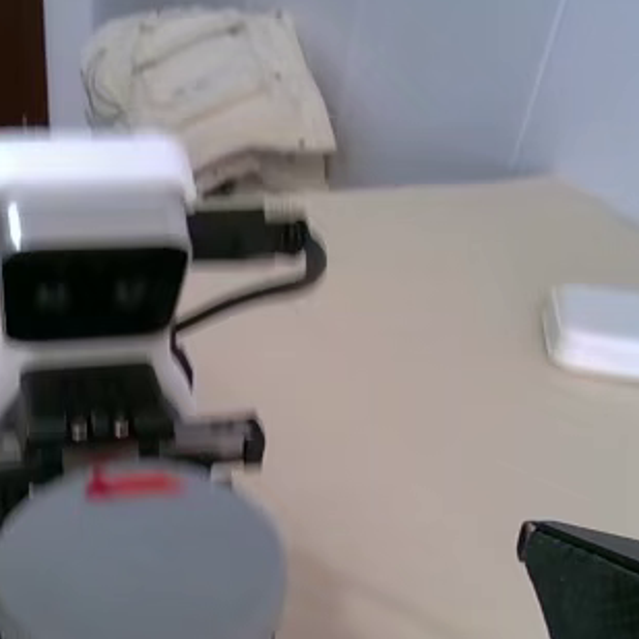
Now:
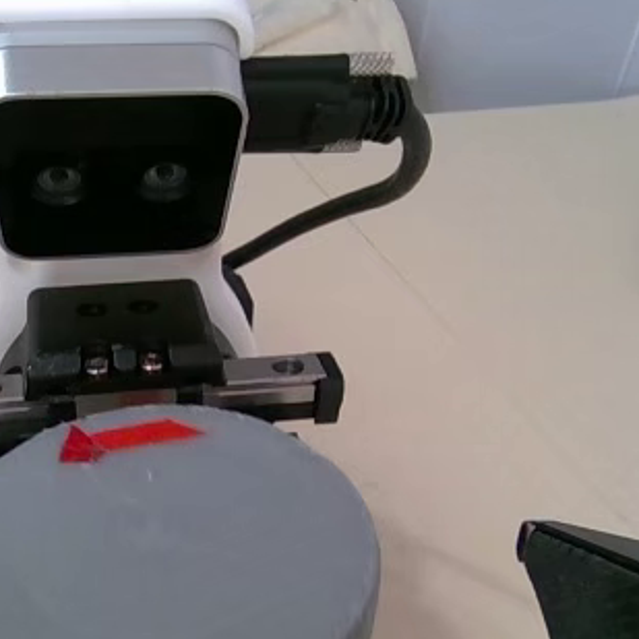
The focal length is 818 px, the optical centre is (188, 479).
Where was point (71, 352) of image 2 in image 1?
[58, 416]
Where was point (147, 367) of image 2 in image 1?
[117, 426]
